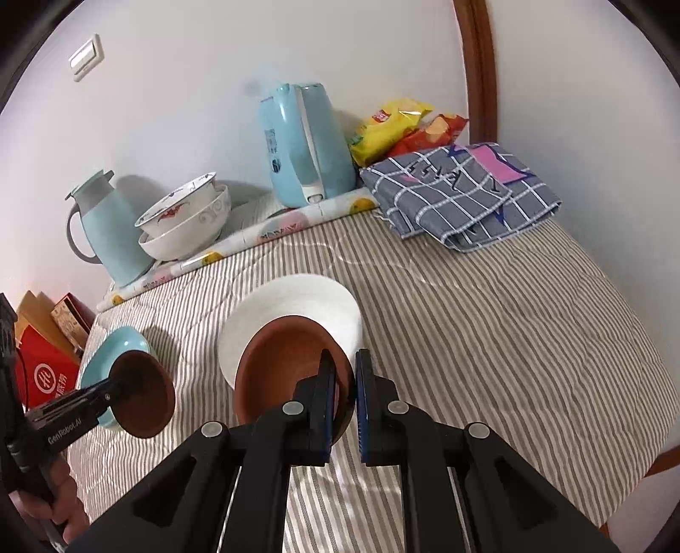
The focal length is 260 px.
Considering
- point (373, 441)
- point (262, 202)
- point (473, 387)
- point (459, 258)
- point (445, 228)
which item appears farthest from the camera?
point (262, 202)

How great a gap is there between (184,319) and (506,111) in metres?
0.749

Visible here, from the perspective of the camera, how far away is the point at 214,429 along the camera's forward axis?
6.4 cm

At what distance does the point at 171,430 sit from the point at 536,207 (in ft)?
1.803

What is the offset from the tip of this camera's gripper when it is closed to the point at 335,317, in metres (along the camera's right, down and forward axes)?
(-0.009, -0.012, 0.099)

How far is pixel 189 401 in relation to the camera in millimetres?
233

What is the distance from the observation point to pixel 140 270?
0.417m

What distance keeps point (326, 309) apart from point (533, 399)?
0.684ft

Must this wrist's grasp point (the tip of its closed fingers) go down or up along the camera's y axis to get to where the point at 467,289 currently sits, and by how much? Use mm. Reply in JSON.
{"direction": "up", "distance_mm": 37}

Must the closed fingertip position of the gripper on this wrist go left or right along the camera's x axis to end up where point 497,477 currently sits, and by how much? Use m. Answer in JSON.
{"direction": "right", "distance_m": 0.038}

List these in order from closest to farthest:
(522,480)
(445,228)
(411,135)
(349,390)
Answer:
(522,480) < (349,390) < (445,228) < (411,135)

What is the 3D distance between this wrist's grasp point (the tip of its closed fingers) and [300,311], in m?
0.127

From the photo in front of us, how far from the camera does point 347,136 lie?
0.481 metres

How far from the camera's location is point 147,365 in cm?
15.7

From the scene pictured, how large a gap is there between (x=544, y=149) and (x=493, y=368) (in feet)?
1.541

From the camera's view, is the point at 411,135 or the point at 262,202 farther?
the point at 262,202

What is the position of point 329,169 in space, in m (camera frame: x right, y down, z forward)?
(-0.025, -0.187, 0.378)

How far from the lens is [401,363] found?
0.227 metres

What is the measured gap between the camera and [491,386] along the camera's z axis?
0.630 feet

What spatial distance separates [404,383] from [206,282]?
314 mm

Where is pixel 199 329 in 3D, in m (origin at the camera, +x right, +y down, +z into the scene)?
(-0.189, 0.051, 0.300)

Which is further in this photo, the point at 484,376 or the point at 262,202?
the point at 262,202

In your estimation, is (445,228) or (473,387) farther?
(445,228)

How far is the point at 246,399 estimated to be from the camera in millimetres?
115

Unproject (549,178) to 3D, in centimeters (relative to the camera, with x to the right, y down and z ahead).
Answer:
(41.8, -22.8, 37.8)

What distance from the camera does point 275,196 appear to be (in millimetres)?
497

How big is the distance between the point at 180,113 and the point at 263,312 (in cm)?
45.1
